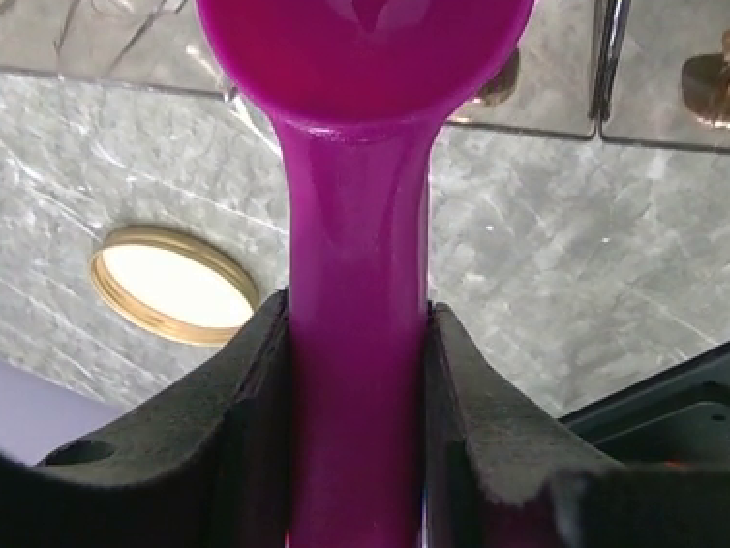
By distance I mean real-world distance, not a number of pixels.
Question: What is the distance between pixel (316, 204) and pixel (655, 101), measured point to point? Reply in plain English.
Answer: About 11.4 centimetres.

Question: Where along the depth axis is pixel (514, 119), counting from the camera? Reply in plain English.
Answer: Somewhere near 22.2 centimetres.

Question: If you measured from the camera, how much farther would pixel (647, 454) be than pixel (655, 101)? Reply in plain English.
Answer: 19.9 centimetres behind.

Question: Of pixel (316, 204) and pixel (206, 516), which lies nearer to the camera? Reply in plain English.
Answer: Pretty sure it's pixel (206, 516).

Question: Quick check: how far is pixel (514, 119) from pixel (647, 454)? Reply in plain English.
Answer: It's about 24.0 centimetres.

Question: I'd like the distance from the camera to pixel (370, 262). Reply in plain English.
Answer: Looks like 12.0 centimetres.

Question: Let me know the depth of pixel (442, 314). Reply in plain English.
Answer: Around 13.0 centimetres.

